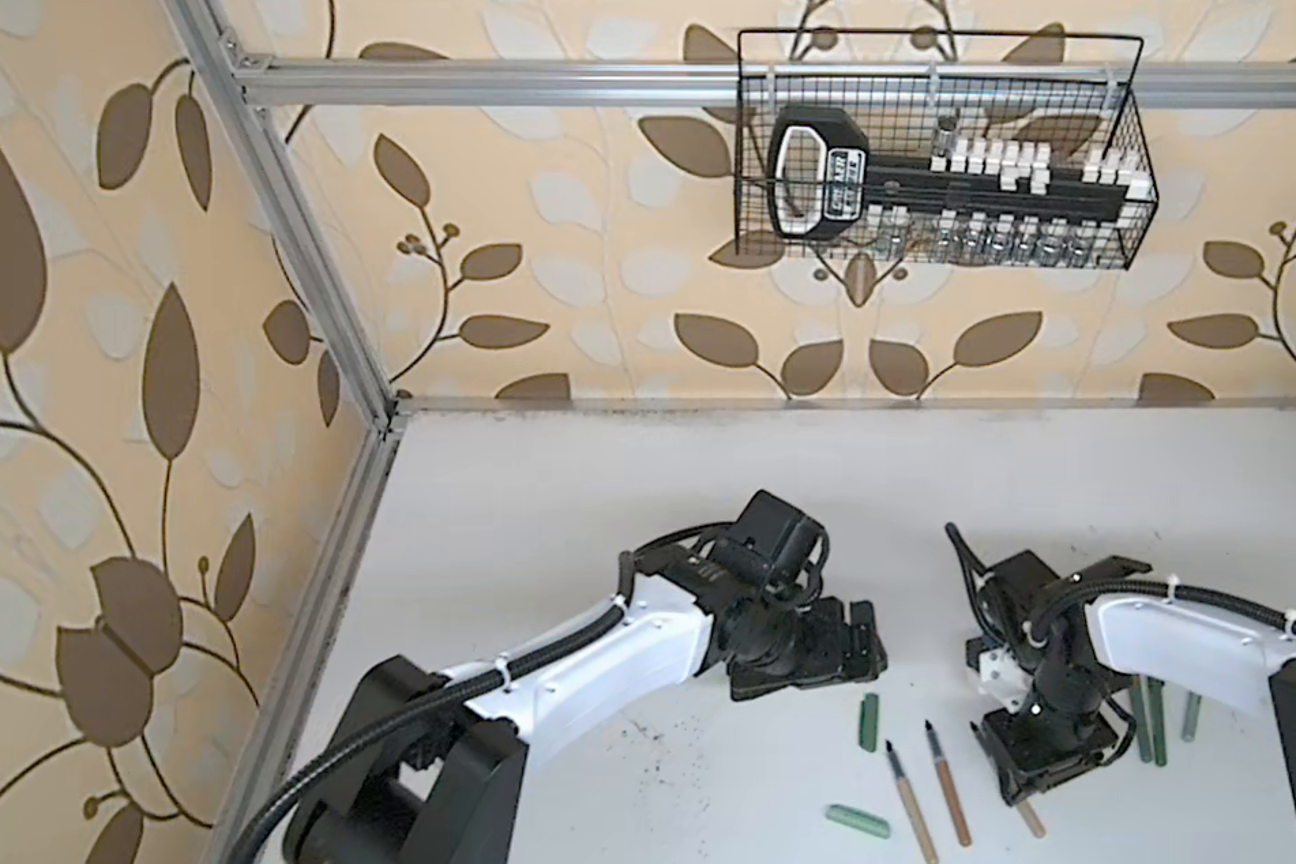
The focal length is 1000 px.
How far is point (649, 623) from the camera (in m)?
0.606
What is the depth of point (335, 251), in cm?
112.4
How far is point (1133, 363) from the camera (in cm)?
122.0
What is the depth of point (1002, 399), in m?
1.260
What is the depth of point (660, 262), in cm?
112.5
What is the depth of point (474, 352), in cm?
122.5
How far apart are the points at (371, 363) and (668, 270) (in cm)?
40.7
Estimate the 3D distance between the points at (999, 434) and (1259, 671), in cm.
70.0
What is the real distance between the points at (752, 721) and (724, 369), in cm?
47.5
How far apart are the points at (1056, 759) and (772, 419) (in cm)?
57.4
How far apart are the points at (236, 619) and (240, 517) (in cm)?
10.4
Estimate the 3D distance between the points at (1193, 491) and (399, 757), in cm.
92.9
